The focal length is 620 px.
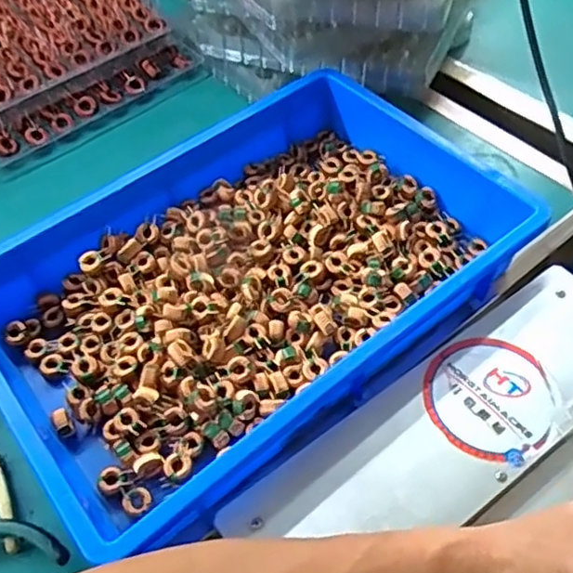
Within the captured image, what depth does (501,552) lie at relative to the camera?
1.122 ft

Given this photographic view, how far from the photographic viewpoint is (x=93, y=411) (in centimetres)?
49.8

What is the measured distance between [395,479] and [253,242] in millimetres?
255

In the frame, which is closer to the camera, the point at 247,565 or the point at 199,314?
the point at 247,565

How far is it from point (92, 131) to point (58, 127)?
0.04 m

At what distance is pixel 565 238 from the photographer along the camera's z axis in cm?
59.4

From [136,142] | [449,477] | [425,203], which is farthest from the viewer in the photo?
[136,142]

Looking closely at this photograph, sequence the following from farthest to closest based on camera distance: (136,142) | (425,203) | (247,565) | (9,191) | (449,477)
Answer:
(136,142) → (9,191) → (425,203) → (449,477) → (247,565)

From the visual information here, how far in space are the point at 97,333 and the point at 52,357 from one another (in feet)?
0.14

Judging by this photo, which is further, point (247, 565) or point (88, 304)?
point (88, 304)

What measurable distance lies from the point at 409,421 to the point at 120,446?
0.716ft

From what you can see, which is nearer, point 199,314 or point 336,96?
point 199,314

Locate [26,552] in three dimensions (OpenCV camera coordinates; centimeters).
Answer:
(-18.8, 19.2, 44.9)

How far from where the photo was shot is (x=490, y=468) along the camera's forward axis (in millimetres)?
428

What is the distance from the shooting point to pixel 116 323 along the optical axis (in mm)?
535

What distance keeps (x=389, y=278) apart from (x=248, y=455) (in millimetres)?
215

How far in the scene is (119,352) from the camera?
51.9 centimetres

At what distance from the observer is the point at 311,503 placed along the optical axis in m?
0.42

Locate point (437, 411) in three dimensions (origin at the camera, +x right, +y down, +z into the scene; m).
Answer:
(0.111, 0.092, 0.457)

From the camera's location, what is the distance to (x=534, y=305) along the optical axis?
1.663 ft

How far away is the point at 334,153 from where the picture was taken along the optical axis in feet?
2.13

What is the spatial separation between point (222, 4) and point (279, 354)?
43.5 centimetres

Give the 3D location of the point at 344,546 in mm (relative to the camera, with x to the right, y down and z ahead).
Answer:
(33, 149, 356)
